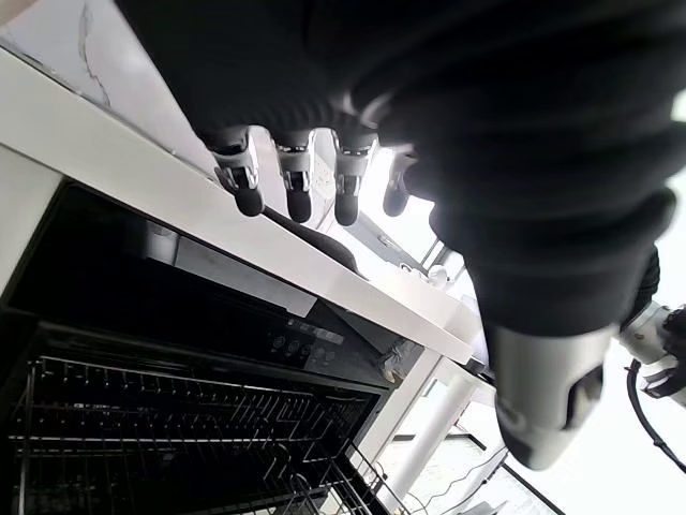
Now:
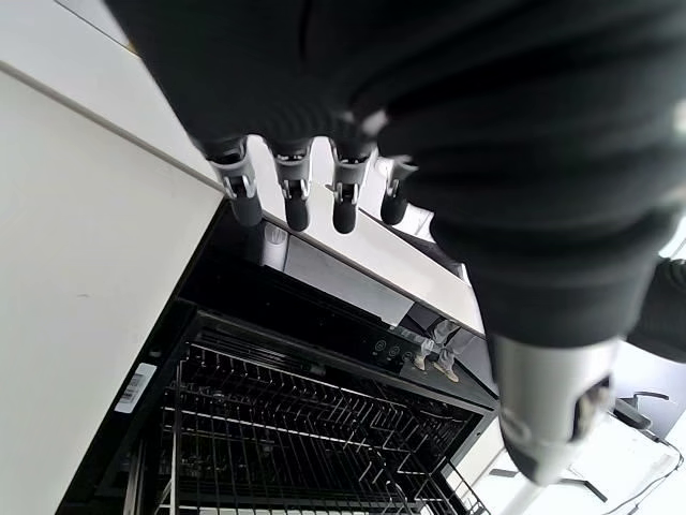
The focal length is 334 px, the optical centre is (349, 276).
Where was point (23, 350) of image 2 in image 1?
out of view
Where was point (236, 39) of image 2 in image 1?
on the gripper
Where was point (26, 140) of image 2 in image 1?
out of view
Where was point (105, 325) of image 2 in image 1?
out of view
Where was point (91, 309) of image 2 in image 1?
out of view
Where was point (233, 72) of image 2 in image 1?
on the gripper
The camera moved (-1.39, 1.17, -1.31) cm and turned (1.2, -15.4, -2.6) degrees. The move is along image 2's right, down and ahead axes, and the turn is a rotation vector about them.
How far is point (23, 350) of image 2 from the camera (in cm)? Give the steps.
Match in image 1: out of view, so can't triangulate
Depth ≈ 29.9 cm
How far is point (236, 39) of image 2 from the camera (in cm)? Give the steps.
Match in image 1: it moves with the camera, so can't triangulate
Depth ≈ 6.0 cm
